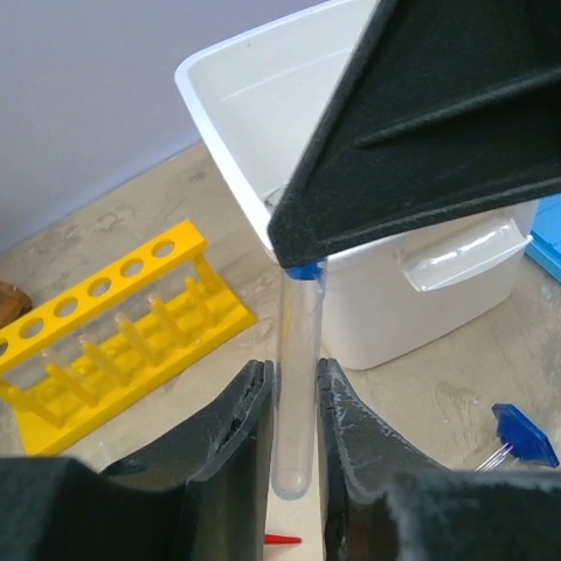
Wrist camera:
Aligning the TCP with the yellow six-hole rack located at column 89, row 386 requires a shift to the left.
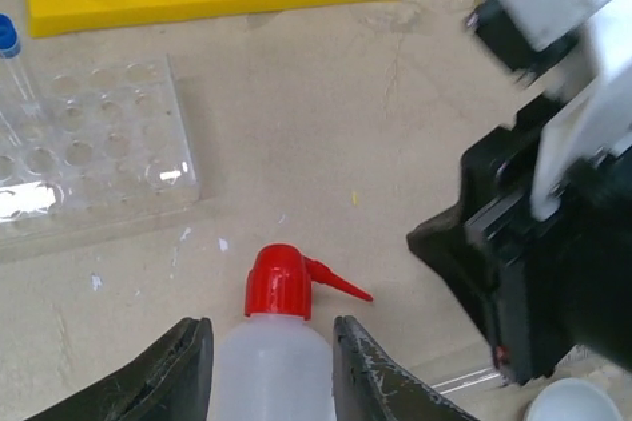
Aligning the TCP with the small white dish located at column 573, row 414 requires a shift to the right.
